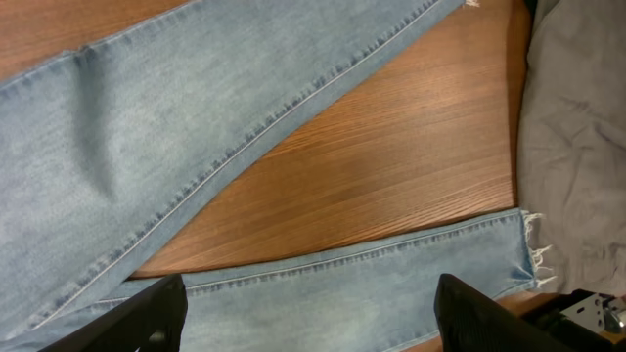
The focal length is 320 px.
Work out how far left or right the jeans at [144, 116] is from the claw. Give it in mm. Roughly is fine. Write numbers in words. -> left: one hundred seventy-six millimetres
Ignoring left-right and up-down, how far ahead of the fingers along the gripper's axis is the jeans at [144, 116]? Give it in mm. Roughly is fine. Write numbers in words. -> two hundred fifty-one millimetres
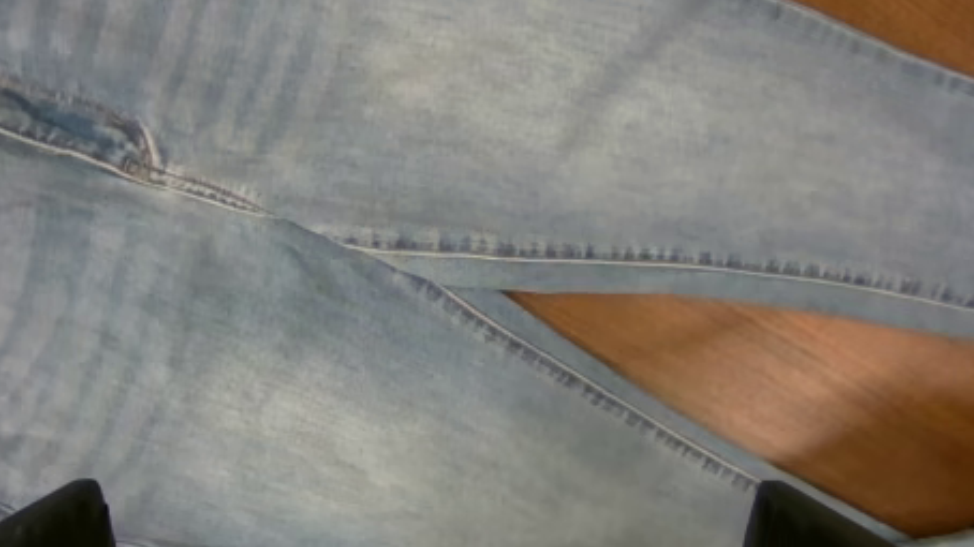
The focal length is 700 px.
Work out how far left or right the jeans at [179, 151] is from the claw. Give it in mm. Roughly is fine. Write numbers in words. -> left: one hundred thirty-six millimetres
Ignoring left-right and up-down, how far ahead of the fingers along the gripper's axis is the jeans? Give it in mm. Roughly is fine. Write numbers in words. -> two hundred eighty-nine millimetres
